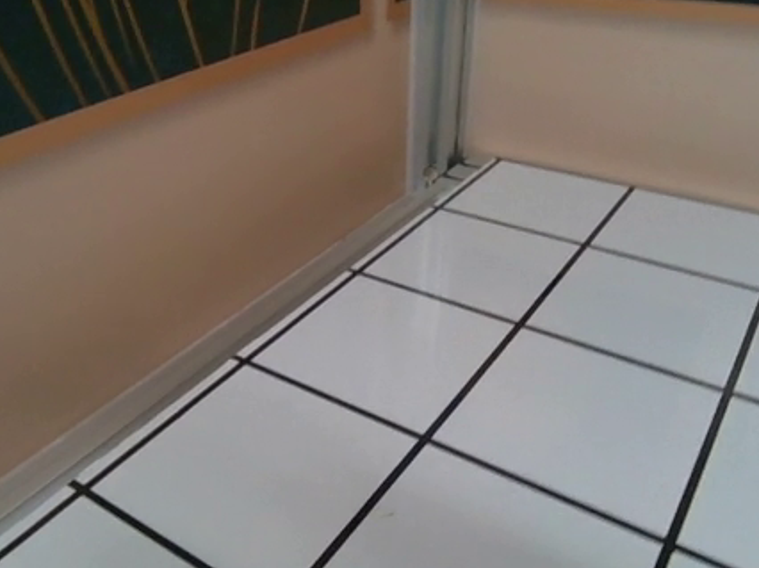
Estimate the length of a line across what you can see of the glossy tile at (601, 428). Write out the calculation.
Actual size ≈ 9.4 cm
Edge pixels: (481, 380), (692, 465)
Size in the image = sqrt((692 - 481)^2 + (465 - 380)^2) = 227 px
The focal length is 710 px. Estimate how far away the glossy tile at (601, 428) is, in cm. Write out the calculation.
Depth = focal length * actual size / size in the image = 710 * 9.4 / 227 = 29.4 cm
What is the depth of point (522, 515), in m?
0.26
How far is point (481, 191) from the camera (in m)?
0.49
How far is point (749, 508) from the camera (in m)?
0.26
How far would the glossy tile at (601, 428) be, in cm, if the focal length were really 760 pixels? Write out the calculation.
Depth = focal length * actual size / size in the image = 760 * 9.4 / 227 = 31.5 cm
